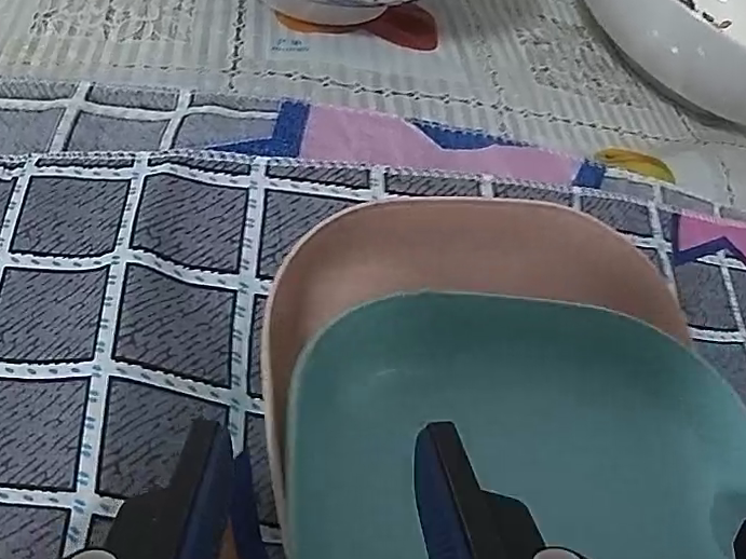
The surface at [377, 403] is 1.7 centimetres above the table.
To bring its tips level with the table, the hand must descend 5.2 centimetres.
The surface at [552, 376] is 1.8 centimetres above the table.
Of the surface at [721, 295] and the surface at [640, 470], the surface at [721, 295] is lower.
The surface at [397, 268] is 1.8 centimetres above the table.
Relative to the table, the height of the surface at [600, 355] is 2.3 centimetres.
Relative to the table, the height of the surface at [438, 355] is 1.8 centimetres.
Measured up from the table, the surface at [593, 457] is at 1.8 centimetres.
